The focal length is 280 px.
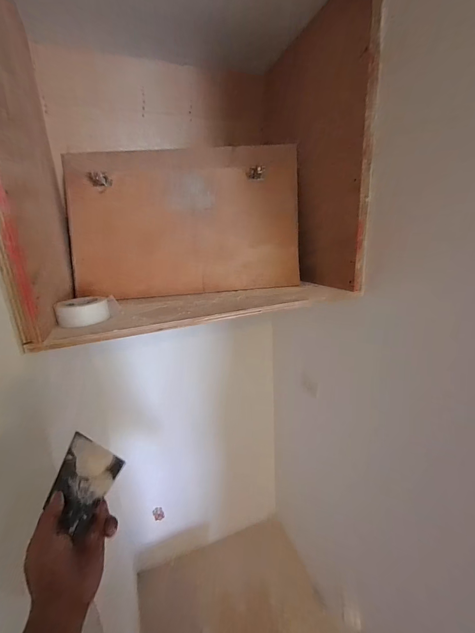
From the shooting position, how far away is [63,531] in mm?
356

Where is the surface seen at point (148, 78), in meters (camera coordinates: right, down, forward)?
(-0.298, -0.800, 0.926)

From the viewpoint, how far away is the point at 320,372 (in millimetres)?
1637

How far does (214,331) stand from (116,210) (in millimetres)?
864

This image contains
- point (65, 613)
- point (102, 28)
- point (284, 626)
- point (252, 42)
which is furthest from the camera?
point (284, 626)

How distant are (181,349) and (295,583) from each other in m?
1.31

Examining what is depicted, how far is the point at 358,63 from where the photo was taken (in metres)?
0.69

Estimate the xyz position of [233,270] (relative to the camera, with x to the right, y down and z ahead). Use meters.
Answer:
(-0.013, -0.158, 0.952)

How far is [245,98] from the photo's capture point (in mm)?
1027

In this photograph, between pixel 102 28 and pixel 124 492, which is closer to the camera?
pixel 102 28

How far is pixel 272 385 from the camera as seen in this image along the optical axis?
1635 mm

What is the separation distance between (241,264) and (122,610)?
1.63 meters

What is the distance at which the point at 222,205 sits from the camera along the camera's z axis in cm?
93.3

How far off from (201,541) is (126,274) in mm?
1555

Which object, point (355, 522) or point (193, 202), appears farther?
point (355, 522)

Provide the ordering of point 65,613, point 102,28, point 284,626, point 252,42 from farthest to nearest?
point 284,626 → point 252,42 → point 102,28 → point 65,613

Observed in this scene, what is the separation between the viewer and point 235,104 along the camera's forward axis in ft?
3.41

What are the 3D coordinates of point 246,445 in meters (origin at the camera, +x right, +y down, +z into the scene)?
(0.057, 0.808, 1.731)

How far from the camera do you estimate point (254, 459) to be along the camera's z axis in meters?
1.72

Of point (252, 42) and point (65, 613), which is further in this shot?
point (252, 42)

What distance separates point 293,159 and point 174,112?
479 millimetres

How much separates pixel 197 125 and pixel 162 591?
7.135ft

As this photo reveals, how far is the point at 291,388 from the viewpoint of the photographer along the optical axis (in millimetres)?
1736
